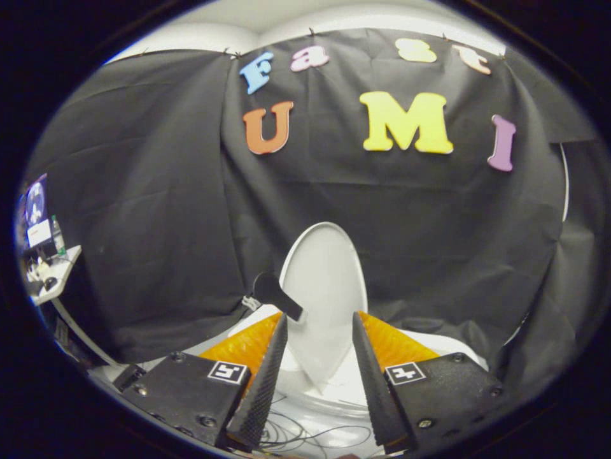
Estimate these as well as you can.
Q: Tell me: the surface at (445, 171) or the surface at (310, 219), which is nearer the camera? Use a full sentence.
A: Depth-wise, of the surface at (445, 171) and the surface at (310, 219), the nearer is the surface at (445, 171).
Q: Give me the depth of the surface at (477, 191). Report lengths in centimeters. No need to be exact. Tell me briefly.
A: The surface at (477, 191) lies at roughly 67cm from the camera.
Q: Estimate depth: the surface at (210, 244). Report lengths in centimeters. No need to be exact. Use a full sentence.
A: The z-distance from the camera to the surface at (210, 244) is 117cm.
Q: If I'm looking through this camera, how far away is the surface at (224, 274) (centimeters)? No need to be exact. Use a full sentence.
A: Looking through the camera, the surface at (224, 274) is about 122cm away.
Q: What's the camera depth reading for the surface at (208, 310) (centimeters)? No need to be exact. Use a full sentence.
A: From where the picture was taken, the surface at (208, 310) is about 114cm away.
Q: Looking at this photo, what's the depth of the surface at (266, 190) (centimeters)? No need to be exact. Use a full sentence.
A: From the viewpoint of this photo, the surface at (266, 190) is 119cm away.
